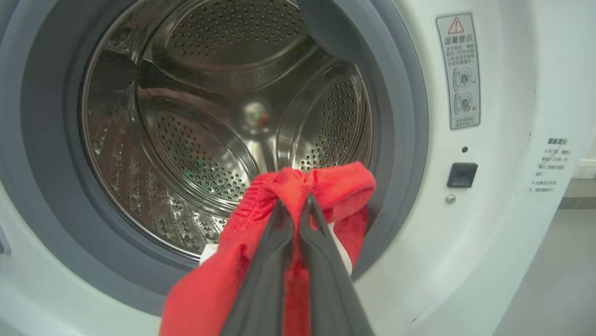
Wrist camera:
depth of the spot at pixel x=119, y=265 Close to 22.4 cm.
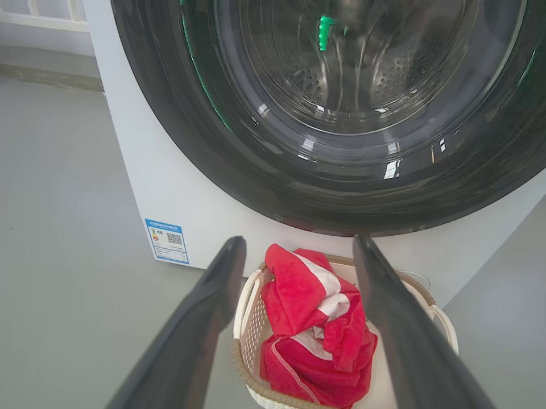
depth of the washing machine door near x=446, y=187 Close to 32.3 cm.
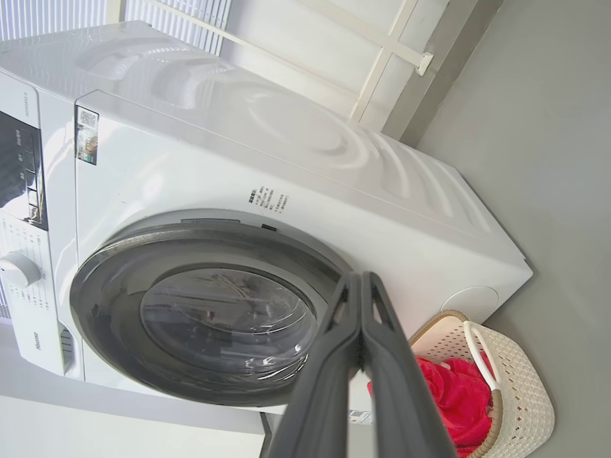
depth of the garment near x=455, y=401 Close to 47.5 cm.
